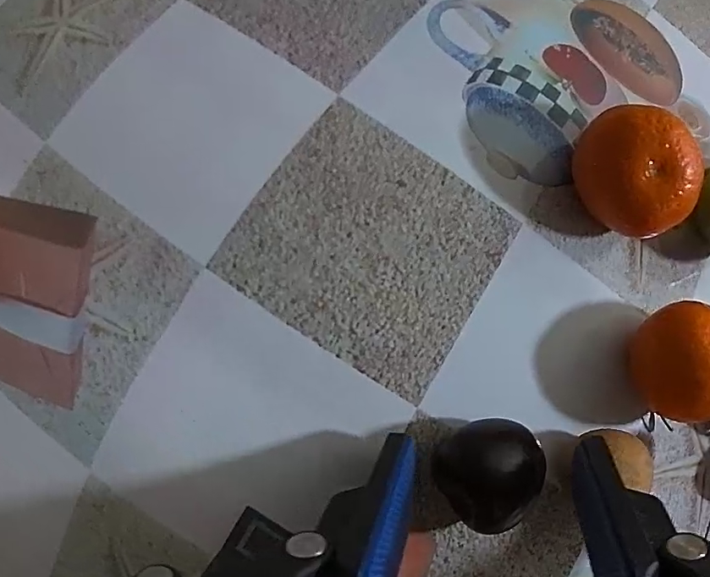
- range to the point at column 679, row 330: 4.7 inches
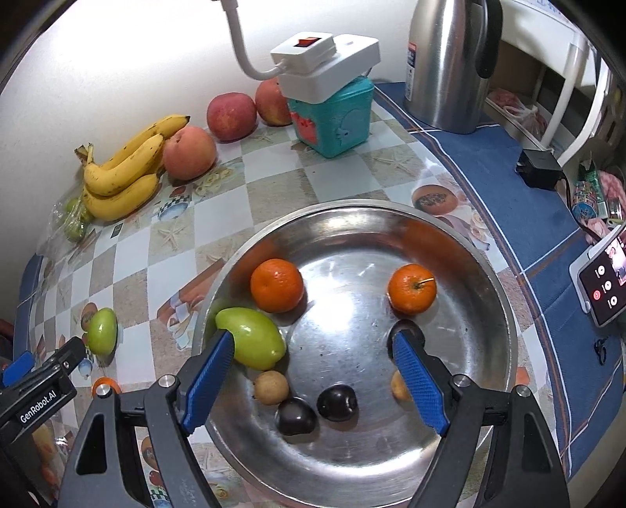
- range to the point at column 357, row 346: 6.7 inches
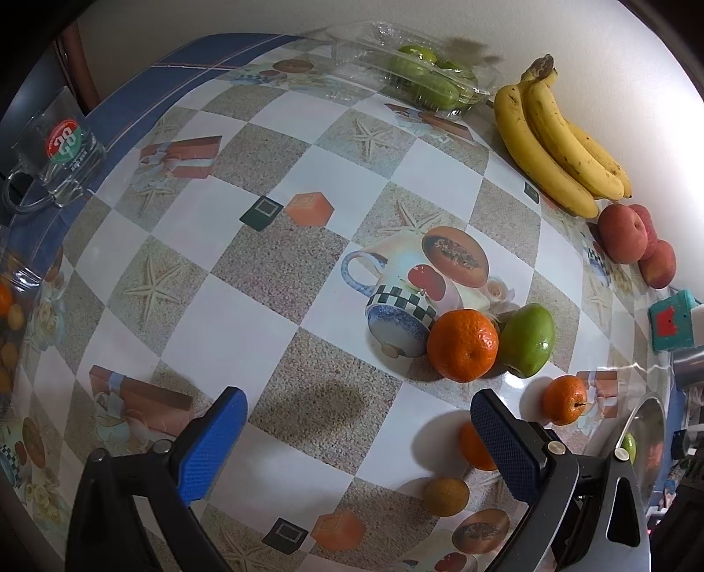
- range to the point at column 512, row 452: 2.8 inches
